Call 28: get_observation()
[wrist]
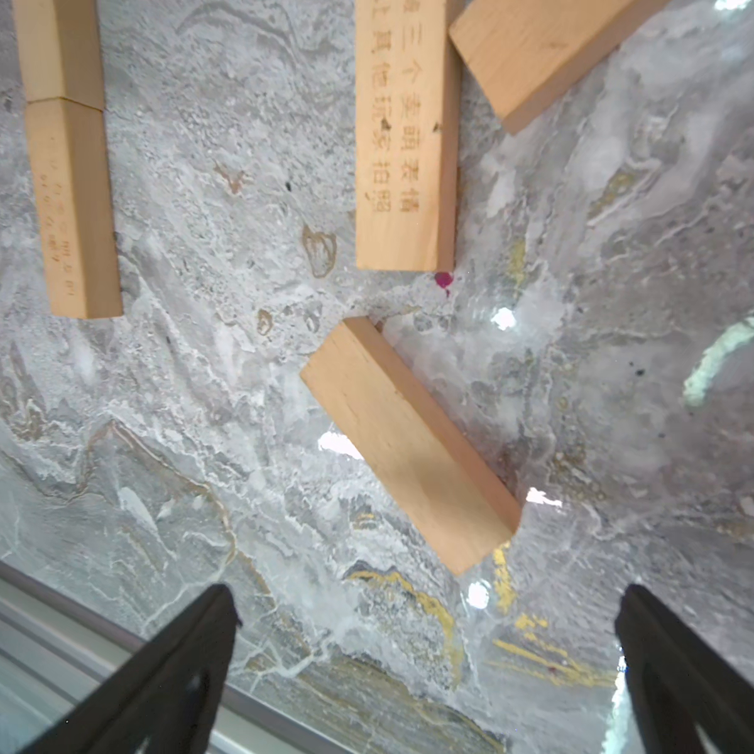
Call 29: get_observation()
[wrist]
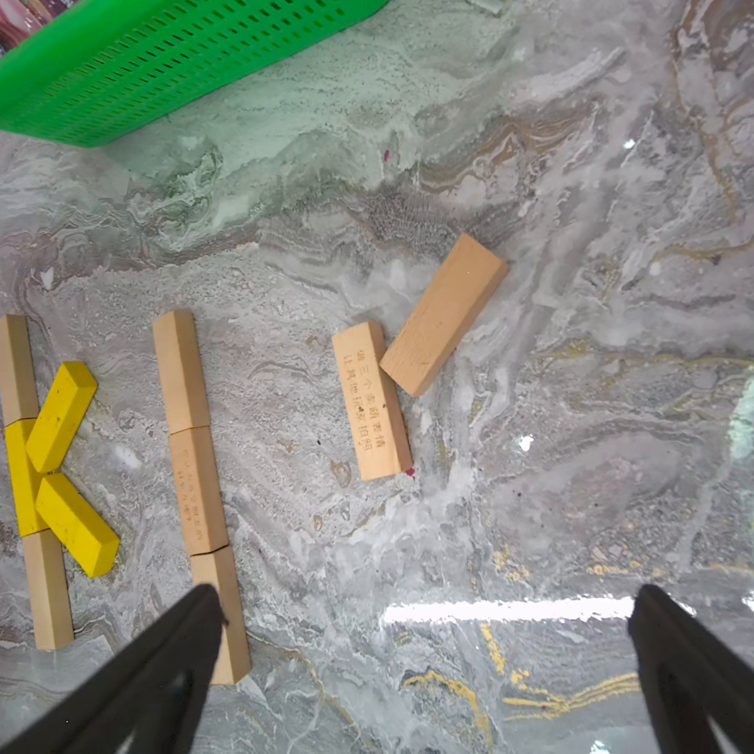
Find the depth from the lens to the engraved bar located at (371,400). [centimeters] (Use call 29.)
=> Maybe 21.9cm.
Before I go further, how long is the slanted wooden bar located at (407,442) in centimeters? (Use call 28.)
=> I'd put the slanted wooden bar located at (407,442) at 7.5cm.
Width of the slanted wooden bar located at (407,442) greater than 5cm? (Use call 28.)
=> nope
